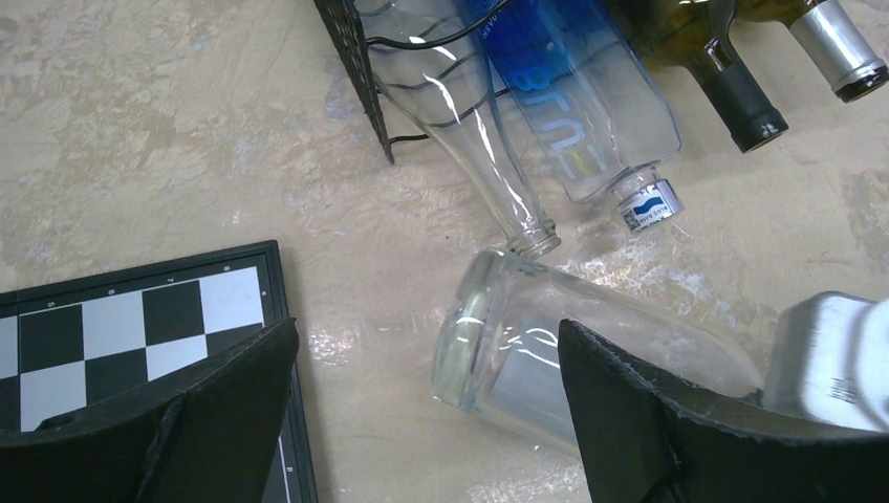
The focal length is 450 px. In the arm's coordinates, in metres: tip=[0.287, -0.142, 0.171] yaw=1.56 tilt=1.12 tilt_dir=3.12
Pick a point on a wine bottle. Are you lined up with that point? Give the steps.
Wine bottle: pixel (674, 30)
Where the gripper would land if lowered straight down: (427, 356)
Error right in the picture ≈ 0.162 m
Error up in the picture ≈ 0.213 m
Picture right, in the arm's axes = (cos(yaw), sin(yaw)) = (cos(1.56), sin(1.56)) = (0.011, 1.000)
Picture up, in the arm's axes = (-sin(yaw), cos(yaw)) = (-1.000, 0.011)
Move = error right * picture right + error up * picture up = 0.162 * (0.011, 1.000) + 0.213 * (-1.000, 0.011) = (-0.211, 0.164) m
New position = tip + move = (0.287, -0.142) + (-0.211, 0.164) = (0.076, 0.022) m
Length of the move = sqrt((-0.211)^2 + 0.164^2) = 0.267 m
Lined up (within 0.02 m)? 0.267 >= 0.02, so no
